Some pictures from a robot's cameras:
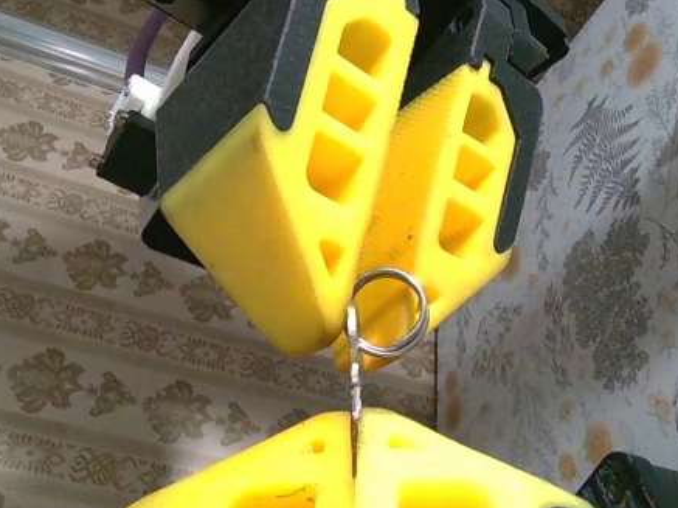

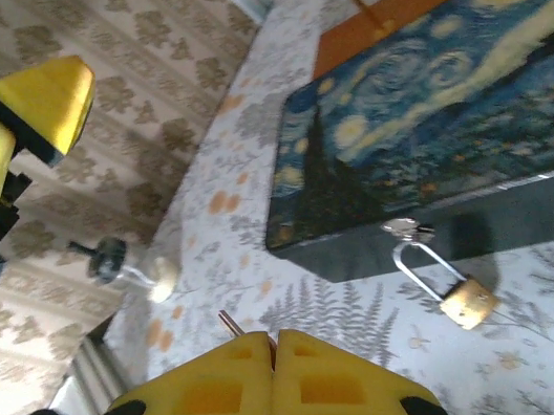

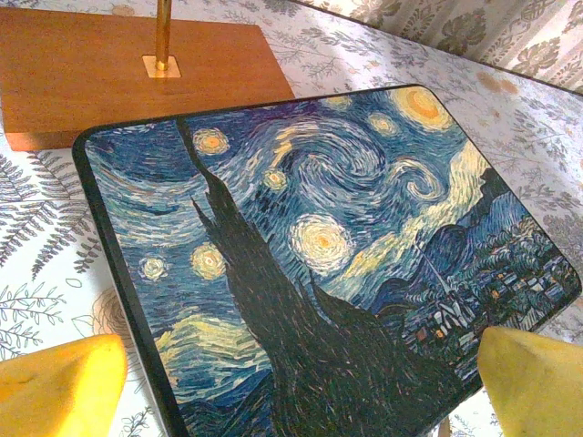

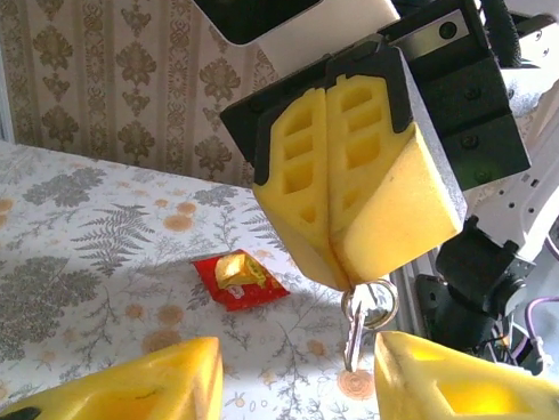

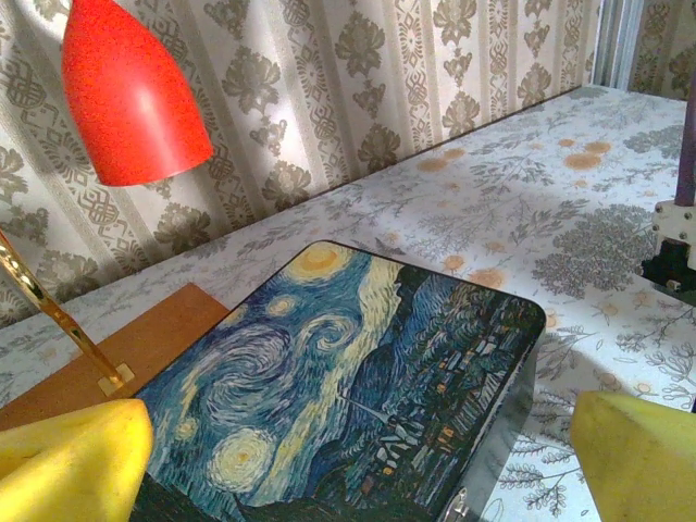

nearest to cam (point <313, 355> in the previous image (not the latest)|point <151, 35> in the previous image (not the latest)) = Point <313, 355> in the previous image (not the latest)
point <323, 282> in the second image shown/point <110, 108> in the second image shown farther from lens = Point <110, 108> in the second image shown
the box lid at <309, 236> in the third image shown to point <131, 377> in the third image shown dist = 124 mm
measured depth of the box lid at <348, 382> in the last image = 220 mm
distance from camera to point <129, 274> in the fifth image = 528 mm
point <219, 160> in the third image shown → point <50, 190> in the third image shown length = 130 mm
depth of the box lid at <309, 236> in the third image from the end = 167 mm
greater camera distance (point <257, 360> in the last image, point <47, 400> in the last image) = Point <47, 400> in the last image
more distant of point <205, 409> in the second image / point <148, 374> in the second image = Point <148, 374> in the second image
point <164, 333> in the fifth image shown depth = 386 mm
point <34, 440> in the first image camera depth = 592 mm
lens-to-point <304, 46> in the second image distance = 620 mm
